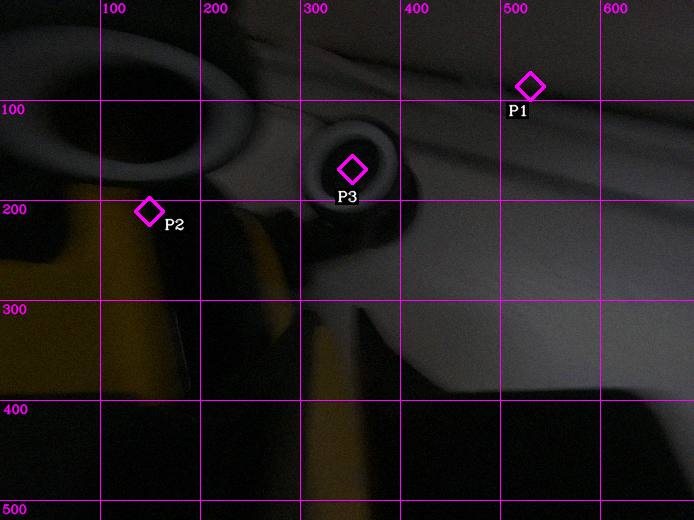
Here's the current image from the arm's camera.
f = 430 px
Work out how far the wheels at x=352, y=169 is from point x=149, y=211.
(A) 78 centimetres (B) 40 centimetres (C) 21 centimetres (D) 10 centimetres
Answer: (D)
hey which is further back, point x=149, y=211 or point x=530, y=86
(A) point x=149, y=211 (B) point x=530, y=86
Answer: (B)
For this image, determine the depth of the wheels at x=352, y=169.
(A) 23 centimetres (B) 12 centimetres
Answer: (A)
